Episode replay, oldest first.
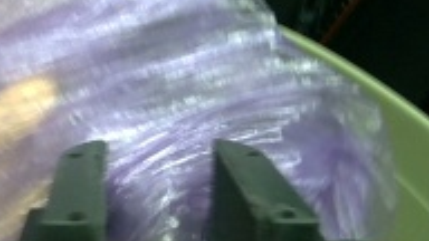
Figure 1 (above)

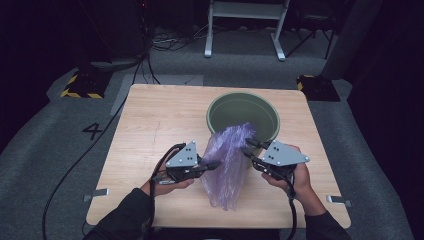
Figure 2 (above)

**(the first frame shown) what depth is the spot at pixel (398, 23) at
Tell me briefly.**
Somewhere near 185.1 cm.

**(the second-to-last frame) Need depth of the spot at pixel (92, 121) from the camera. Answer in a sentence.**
Its depth is about 13.6 cm.

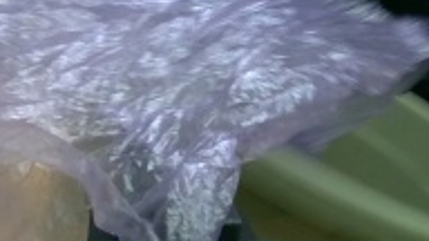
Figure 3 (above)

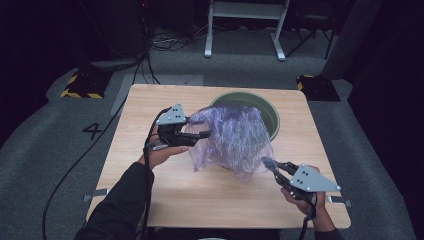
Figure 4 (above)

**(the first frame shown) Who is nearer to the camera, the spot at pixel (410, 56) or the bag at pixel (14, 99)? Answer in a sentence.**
The bag at pixel (14, 99) is nearer.

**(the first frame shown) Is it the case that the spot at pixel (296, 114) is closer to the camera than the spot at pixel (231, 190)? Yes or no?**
no

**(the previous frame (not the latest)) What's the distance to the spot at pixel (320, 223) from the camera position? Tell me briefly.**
Roughly 14.1 cm.

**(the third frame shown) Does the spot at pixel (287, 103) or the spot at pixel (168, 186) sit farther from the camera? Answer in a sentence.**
The spot at pixel (287, 103) is more distant.

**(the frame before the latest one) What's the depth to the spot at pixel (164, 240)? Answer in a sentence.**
It's roughly 7.6 cm from the lens.

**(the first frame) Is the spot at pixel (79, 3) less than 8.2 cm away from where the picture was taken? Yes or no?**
no

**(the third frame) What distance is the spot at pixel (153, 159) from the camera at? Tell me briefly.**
8.4 cm or so.

